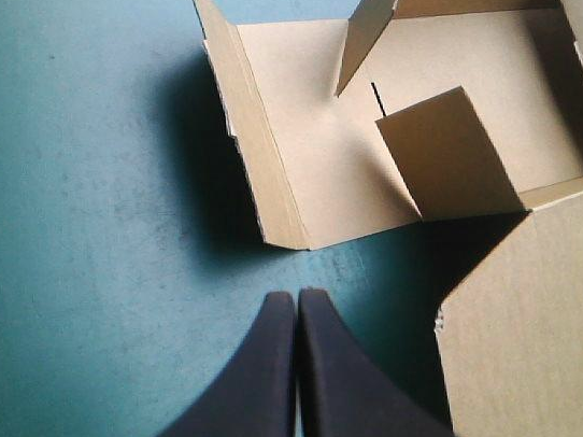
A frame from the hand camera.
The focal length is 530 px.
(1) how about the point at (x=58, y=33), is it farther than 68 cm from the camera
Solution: no
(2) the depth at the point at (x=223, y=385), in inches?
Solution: roughly 3.2 in
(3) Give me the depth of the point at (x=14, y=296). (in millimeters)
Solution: roughly 298 mm
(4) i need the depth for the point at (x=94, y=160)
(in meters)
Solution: roughly 0.335 m
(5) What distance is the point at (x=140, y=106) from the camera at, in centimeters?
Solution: roughly 35.6 cm
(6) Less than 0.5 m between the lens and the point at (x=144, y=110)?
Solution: yes
